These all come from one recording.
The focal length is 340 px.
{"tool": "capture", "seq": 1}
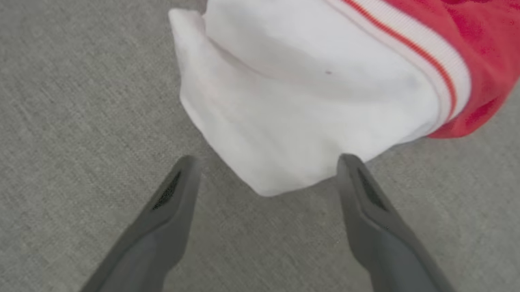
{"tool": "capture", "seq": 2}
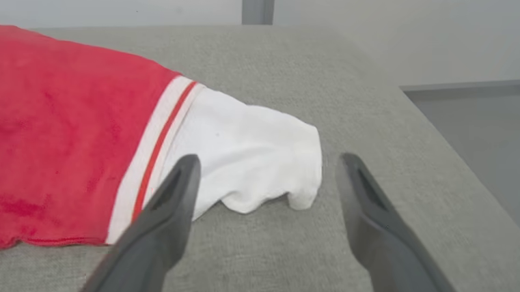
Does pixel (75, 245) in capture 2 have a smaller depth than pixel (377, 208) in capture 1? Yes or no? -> No.
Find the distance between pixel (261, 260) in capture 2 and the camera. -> 18.9 centimetres.
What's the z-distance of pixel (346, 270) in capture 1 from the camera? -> 15.9 centimetres.
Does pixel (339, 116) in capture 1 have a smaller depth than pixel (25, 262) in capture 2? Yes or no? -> Yes.
